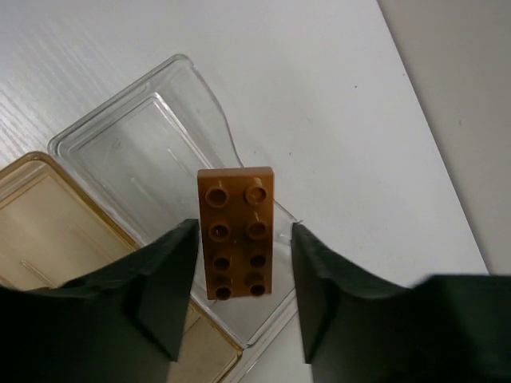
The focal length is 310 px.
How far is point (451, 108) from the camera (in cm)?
34.2
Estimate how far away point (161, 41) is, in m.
0.212
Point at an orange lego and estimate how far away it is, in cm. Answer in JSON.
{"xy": [235, 195], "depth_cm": 13.3}
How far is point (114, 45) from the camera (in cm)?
19.8
